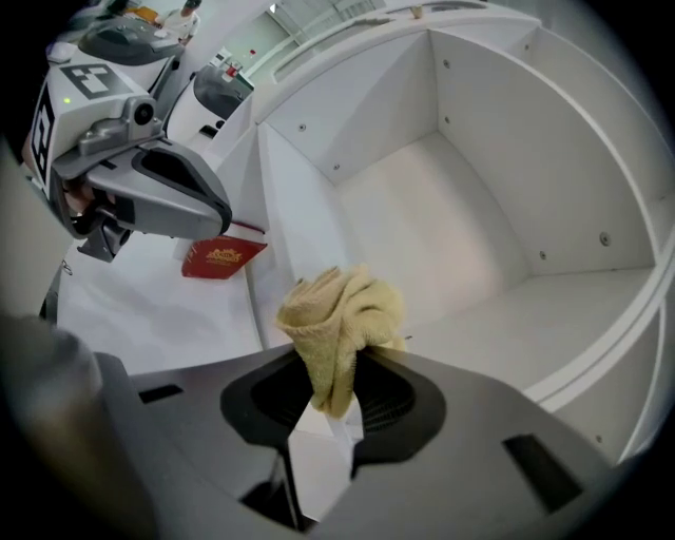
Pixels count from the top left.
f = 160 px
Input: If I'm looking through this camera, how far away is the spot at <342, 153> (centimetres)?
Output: Approx. 29.9 cm.
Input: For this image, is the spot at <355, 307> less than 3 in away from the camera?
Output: No.
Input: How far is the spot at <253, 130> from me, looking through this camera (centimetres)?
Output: Approx. 19.1 cm.
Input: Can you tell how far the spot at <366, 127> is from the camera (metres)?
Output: Approx. 0.250 m.
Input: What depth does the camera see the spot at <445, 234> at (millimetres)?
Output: Approx. 276 mm.
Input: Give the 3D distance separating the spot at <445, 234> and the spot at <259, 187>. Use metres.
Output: Approx. 0.403 m.
